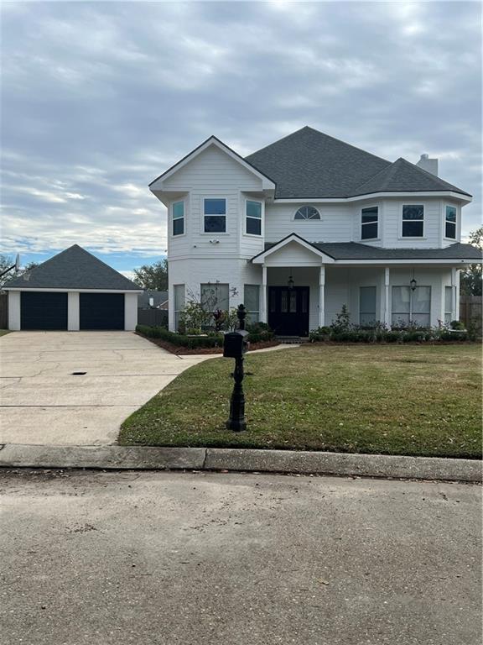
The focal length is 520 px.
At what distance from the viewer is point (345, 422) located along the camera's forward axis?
656 centimetres

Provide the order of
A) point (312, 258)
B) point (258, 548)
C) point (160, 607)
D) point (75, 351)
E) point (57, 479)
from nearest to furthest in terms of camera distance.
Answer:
point (160, 607)
point (258, 548)
point (57, 479)
point (75, 351)
point (312, 258)

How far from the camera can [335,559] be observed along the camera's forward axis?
3490 millimetres

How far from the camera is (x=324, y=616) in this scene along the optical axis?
287cm

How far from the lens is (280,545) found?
368 cm

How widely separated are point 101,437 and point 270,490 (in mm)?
2350

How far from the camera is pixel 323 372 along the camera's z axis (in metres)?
10.6

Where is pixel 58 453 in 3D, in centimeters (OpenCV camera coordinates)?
(-199, 142, 565)

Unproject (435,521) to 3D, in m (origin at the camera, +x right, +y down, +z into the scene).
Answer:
(1.54, 1.58, 4.13)

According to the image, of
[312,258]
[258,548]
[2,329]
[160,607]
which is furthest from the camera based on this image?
[2,329]

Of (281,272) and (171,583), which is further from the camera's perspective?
(281,272)

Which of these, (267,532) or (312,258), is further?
(312,258)

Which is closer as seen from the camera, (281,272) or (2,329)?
(281,272)

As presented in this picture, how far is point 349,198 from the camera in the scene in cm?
2186

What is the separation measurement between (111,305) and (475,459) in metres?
26.5

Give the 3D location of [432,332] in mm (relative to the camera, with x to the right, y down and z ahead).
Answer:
(6937, 351, 18875)

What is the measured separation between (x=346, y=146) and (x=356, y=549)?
25104 millimetres

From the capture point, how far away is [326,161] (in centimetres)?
2484

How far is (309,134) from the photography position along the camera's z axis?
2670 centimetres

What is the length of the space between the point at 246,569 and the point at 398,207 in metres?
20.2

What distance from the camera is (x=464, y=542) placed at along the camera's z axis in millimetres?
3779

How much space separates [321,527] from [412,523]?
73 cm

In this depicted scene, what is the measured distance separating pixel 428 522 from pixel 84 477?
3.20 meters
